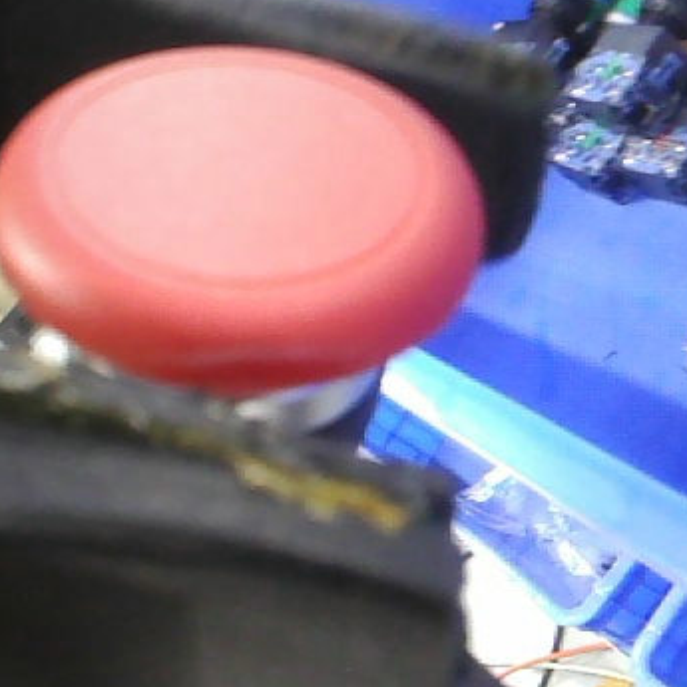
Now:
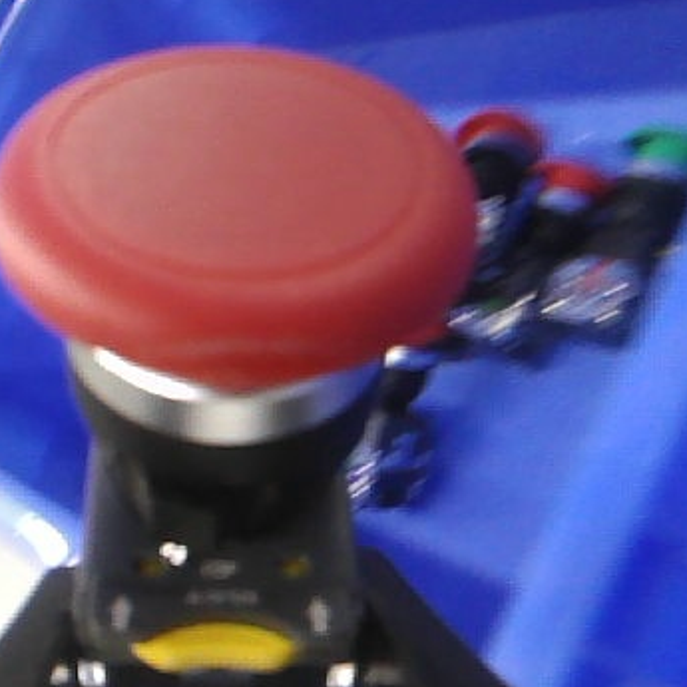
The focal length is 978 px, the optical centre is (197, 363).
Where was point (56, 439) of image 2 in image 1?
hidden
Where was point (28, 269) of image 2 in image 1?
moved
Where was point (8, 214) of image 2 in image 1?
moved
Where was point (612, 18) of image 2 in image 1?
out of view
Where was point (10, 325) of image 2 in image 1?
hidden
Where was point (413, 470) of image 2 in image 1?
out of view
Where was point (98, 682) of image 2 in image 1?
moved
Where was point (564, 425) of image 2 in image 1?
out of view
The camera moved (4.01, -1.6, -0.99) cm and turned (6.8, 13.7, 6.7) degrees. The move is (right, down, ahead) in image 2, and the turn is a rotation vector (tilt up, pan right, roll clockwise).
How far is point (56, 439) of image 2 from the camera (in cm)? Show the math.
In image 1: hidden, so can't triangulate
Depth ≈ 56.7 cm
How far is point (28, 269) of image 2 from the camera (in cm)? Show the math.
In image 1: it moved, so can't triangulate
Depth ≈ 7.2 cm
